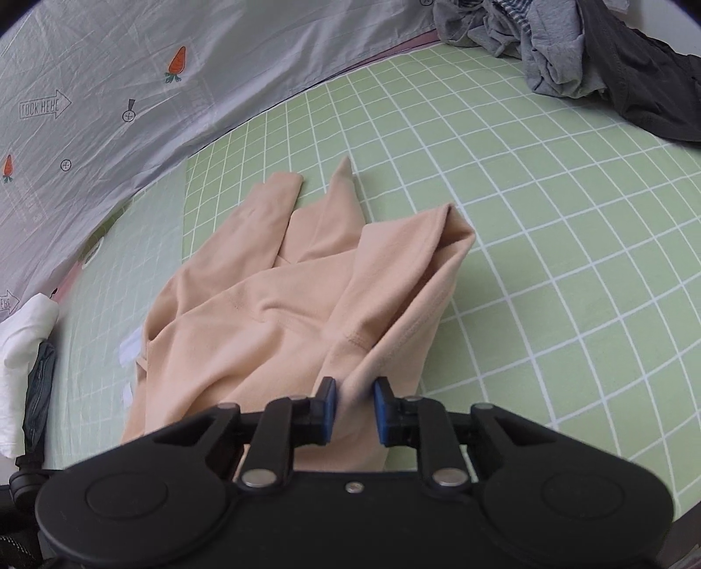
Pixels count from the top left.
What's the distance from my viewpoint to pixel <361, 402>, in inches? 5.0 in
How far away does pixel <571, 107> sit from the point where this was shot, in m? 0.269 m
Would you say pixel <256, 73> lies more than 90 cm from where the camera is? no
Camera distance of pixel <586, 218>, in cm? 21.7 cm
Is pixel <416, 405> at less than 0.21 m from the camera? yes
